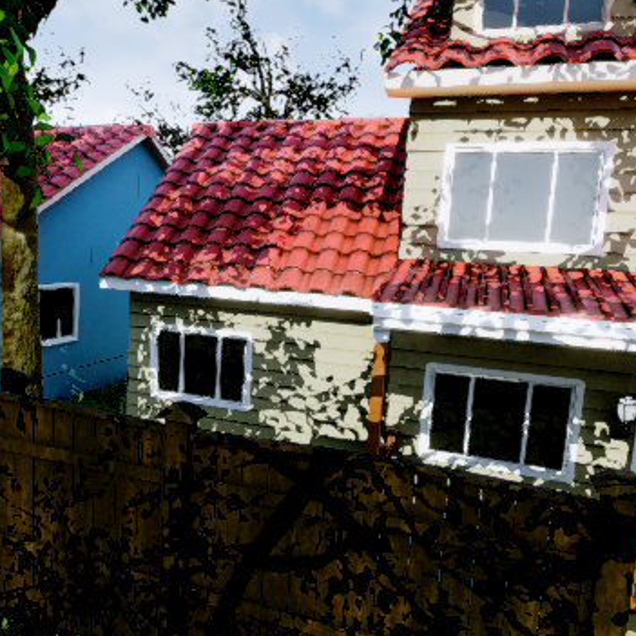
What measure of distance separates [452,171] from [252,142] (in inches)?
219

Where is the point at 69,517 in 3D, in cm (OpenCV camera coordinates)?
(-242, 193, 543)

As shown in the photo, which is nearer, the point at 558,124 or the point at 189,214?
the point at 558,124

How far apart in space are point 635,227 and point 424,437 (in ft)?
12.5

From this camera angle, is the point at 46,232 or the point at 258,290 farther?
the point at 46,232

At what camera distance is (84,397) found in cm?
1385

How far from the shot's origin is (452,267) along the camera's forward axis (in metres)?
7.75

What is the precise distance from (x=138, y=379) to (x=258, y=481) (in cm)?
650

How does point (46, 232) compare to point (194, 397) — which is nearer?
point (194, 397)

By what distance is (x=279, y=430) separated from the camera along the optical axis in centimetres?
1000

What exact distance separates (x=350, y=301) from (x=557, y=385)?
3.06 m

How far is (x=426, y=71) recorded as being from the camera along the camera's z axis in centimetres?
748

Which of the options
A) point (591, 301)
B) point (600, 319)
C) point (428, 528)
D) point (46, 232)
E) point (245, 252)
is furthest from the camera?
point (46, 232)

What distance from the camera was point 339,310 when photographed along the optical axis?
9513mm

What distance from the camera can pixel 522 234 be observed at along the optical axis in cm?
789

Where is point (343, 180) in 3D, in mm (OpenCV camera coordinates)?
(426, -2559, 10842)

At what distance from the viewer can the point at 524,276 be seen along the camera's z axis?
730 centimetres

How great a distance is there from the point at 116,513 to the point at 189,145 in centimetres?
899

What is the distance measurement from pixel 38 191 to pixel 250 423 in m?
7.43

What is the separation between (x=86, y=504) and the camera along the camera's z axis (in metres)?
5.36

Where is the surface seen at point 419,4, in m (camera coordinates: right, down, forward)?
(1.56, -4.96, 9.36)

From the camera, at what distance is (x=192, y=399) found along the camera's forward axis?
34.1 feet

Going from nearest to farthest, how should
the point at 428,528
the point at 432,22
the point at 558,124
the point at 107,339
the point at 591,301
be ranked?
the point at 428,528 < the point at 591,301 < the point at 558,124 < the point at 432,22 < the point at 107,339
